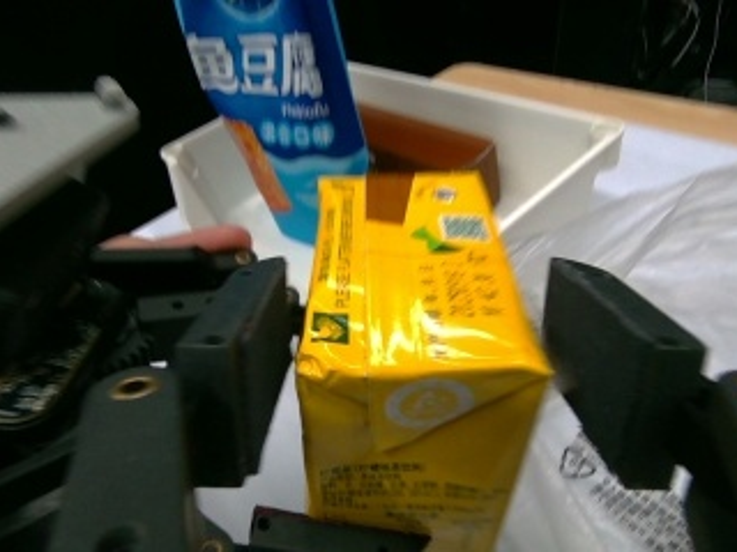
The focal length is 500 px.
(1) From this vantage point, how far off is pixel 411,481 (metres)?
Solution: Its depth is about 0.101 meters.
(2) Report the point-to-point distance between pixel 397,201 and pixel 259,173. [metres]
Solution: 0.275 meters
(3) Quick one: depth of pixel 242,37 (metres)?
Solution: Around 0.330 meters.
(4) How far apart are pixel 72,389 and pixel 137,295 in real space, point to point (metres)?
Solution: Around 0.040 meters, point to point.
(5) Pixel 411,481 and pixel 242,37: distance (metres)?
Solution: They're about 0.317 meters apart.
